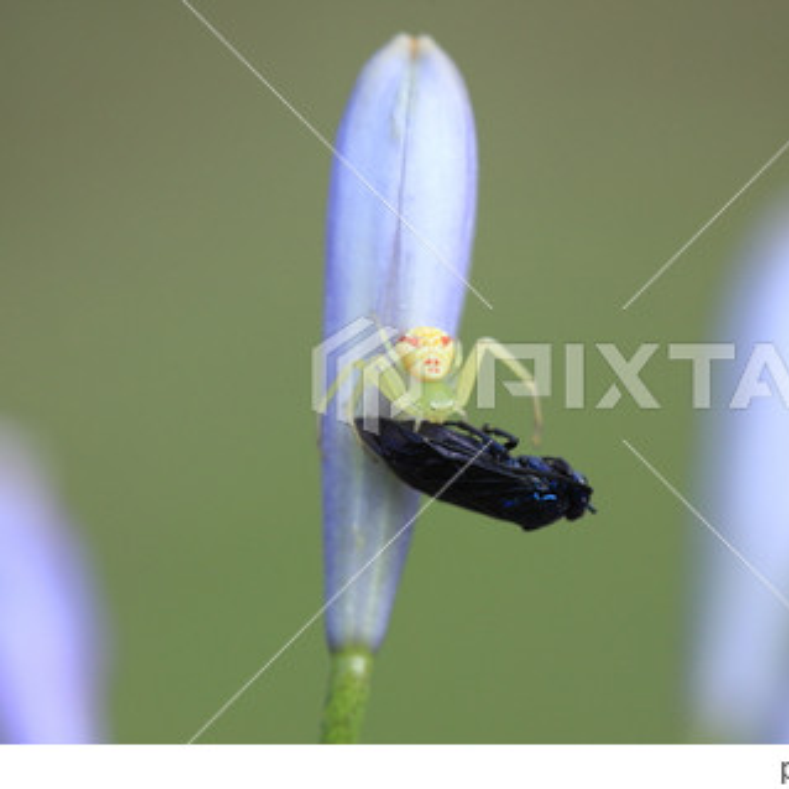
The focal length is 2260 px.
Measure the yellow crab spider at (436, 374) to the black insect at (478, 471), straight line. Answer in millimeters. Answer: 5 mm.
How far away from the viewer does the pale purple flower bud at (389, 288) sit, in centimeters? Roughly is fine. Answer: 11 cm.
